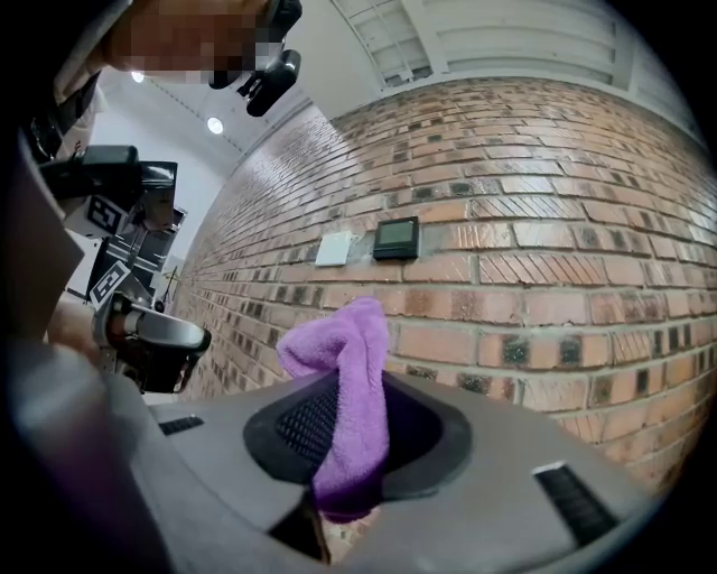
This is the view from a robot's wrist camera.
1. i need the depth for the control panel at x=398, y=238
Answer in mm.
312 mm.
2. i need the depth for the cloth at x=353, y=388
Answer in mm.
93 mm.
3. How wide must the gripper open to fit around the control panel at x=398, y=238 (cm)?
8.9 cm.
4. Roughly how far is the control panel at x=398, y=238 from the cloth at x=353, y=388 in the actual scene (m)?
0.278 m.
